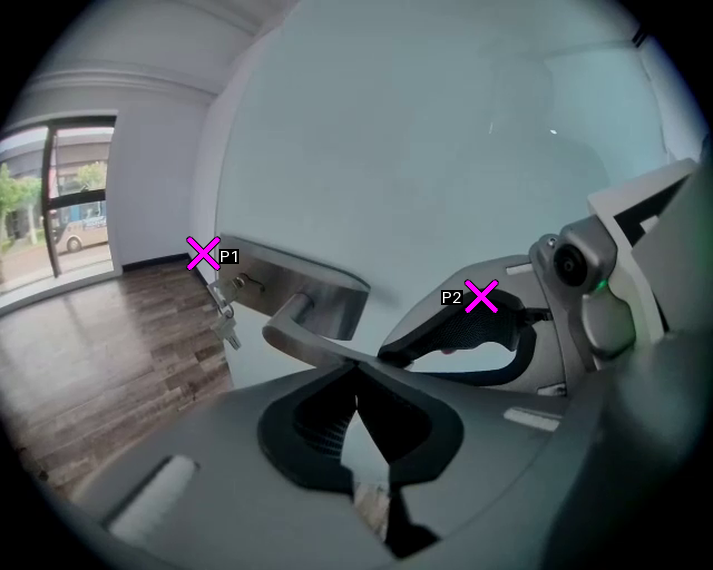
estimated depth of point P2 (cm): 6.7
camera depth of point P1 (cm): 133.5
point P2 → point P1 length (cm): 206.0
